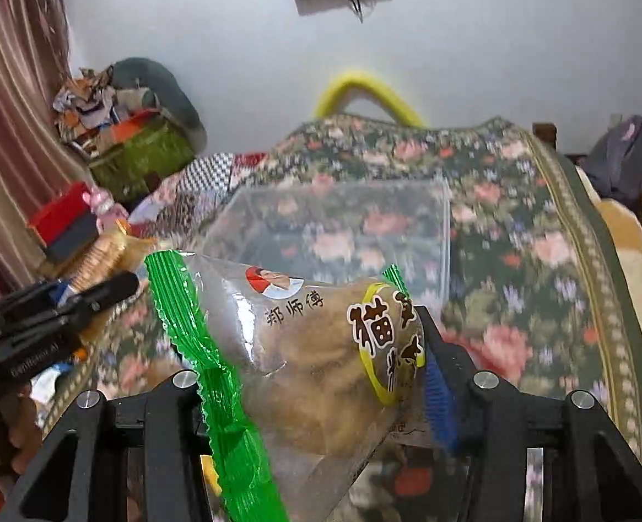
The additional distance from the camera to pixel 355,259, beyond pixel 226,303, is 29.0 centimetres.
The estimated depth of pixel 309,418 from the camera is 8.5 centimetres.
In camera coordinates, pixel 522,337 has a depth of 26.2 centimetres.
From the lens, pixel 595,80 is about 96.3 centimetres away.
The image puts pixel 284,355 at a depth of 9.0 centimetres.
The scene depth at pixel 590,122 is 110.5 centimetres.
